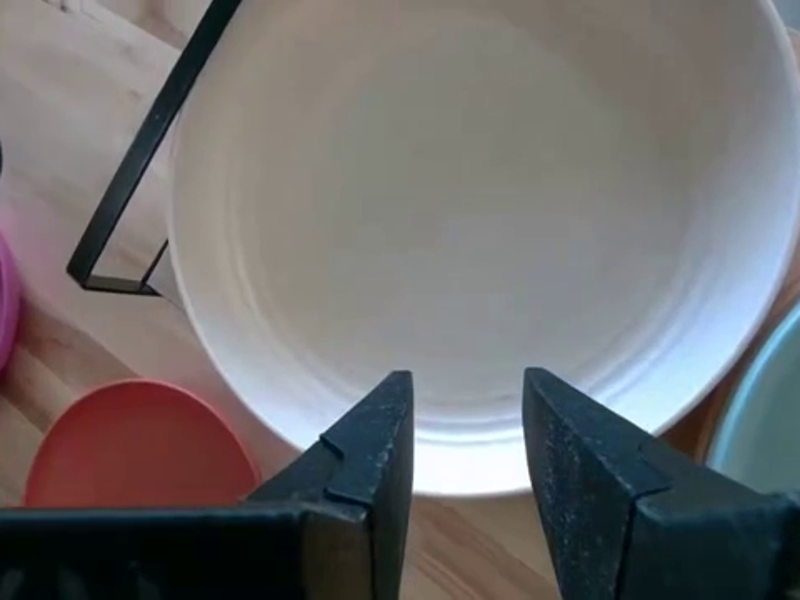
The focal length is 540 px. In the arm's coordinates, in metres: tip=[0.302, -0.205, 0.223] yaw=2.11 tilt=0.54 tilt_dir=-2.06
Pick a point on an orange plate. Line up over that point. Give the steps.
Orange plate: pixel (139, 449)
Where the gripper would land: (548, 366)
Gap right in the picture: about -0.289 m
Gap up in the picture: about -0.064 m
Picture right, in the arm's axes = (cos(yaw), sin(yaw)) = (cos(2.11), sin(2.11)) = (-0.513, 0.858)
Picture up, in the arm's axes = (-sin(yaw), cos(yaw)) = (-0.858, -0.513)
Move = gap right * picture right + gap up * picture up = -0.289 * (-0.513, 0.858) + (-0.064) * (-0.858, -0.513) = (0.203, -0.215) m
Goal = tip + move = (0.302, -0.205) + (0.203, -0.215) = (0.505, -0.420) m
Length of the move = sqrt(0.203^2 + (-0.215)^2) = 0.296 m
Lined up to begin with (within 0.02 m)? 0.296 >= 0.02, so no
